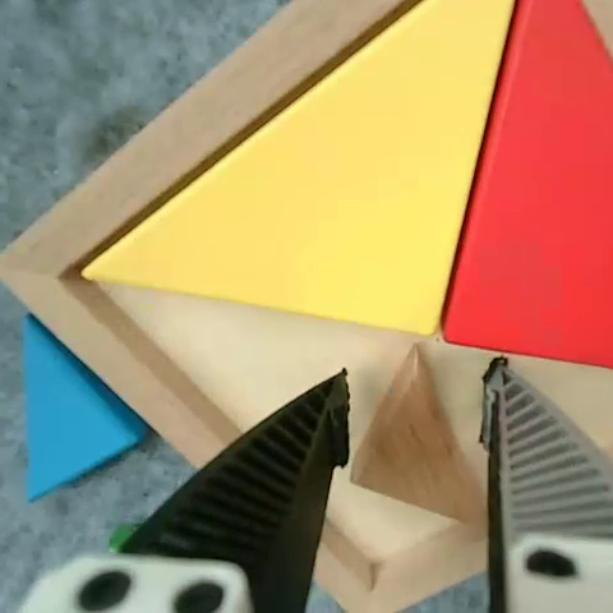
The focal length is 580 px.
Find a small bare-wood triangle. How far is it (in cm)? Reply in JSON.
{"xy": [410, 441], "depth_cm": 11.9}
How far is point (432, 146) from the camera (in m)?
0.097
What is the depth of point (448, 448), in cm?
12.4
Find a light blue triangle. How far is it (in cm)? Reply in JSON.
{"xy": [72, 409], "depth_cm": 12.1}
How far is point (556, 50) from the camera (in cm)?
9.0
